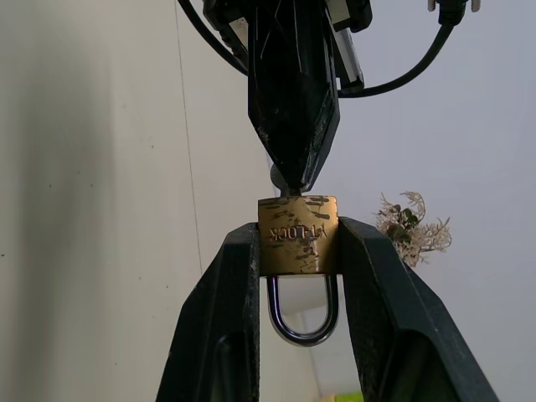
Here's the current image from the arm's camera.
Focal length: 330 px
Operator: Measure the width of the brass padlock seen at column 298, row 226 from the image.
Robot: About 0.022 m.
